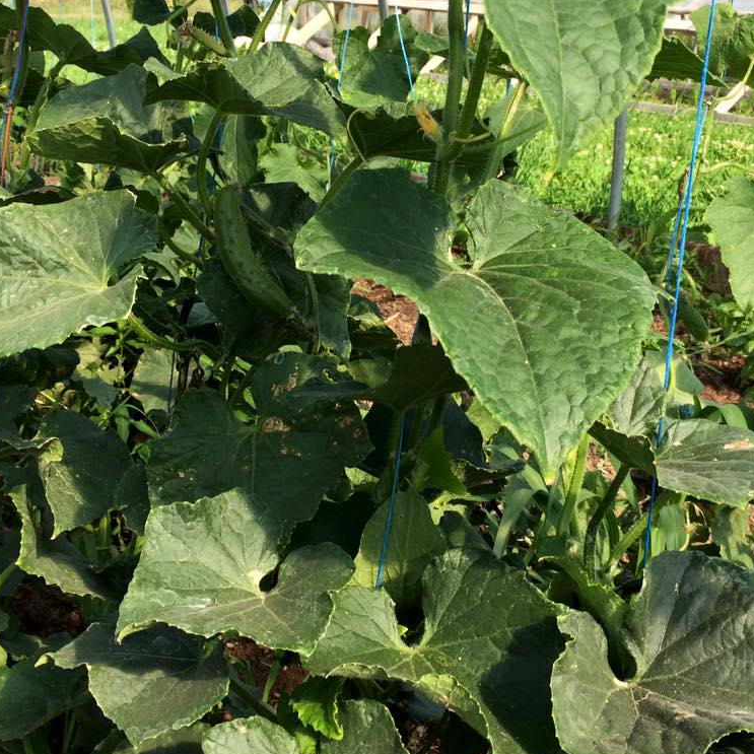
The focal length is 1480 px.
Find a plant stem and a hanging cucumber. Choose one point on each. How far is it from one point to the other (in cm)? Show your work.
Plant stem: pixel (453, 88), depth ≈ 95.3 cm
Hanging cucumber: pixel (246, 257), depth ≈ 109.7 cm
Gap in the image plane ≈ 17.8 cm
Depth gap = 109.7 − 95.3 = 14.4 cm
Distance = √(gap in the image plane² + depth gap²) = √(17.8² + 14.4²) = 22.9 cm
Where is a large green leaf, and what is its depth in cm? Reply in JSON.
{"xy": [499, 295], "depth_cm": 91.2}
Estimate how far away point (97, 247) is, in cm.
111.3
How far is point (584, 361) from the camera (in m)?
0.854
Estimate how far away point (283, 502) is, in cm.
109.6
